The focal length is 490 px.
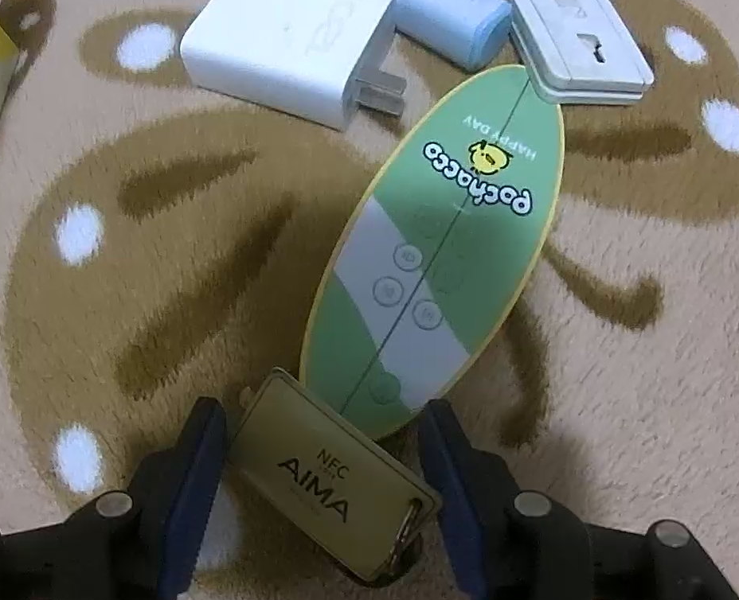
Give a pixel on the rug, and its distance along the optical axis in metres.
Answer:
(682, 314), 0.141 metres

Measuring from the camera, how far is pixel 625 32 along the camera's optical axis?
154mm

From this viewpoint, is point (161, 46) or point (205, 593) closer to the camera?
point (205, 593)

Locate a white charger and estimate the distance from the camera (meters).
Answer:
(284, 44), 0.141 meters

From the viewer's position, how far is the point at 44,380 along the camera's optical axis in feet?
0.443

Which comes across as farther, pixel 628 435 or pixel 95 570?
pixel 628 435

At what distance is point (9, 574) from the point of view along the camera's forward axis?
0.057 m

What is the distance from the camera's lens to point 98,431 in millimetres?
132

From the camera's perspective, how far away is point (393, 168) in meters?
0.151

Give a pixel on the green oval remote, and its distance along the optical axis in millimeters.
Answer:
(435,266), 142 millimeters

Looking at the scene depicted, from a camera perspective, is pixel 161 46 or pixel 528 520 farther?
pixel 161 46

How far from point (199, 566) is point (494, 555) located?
0.094 m

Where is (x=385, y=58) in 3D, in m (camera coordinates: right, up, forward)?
(0.008, 0.090, 0.168)

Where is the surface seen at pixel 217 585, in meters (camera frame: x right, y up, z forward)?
(-0.042, -0.084, 0.121)

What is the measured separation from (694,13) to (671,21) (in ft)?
0.084

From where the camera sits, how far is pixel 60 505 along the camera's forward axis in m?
0.125

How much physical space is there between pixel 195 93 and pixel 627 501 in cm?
20.2

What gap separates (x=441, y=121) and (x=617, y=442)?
0.117 m

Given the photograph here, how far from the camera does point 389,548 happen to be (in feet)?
0.322

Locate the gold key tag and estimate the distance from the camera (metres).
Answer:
(336,485), 0.103 metres

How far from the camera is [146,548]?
0.222ft
